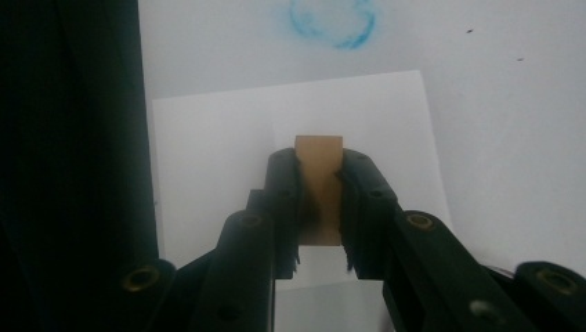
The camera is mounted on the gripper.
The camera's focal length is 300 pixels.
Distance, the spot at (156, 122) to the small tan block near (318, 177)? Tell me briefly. approx 9.6 cm
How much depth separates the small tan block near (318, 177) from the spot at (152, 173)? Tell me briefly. Just about 4.7 cm.
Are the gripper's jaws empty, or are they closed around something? The jaws are closed around a tan block.
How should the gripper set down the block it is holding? Lower it gently until it rests on the surface below, then open the jaws slowly.
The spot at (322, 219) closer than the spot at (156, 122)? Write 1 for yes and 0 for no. 1
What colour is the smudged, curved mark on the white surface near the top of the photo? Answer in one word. Blue
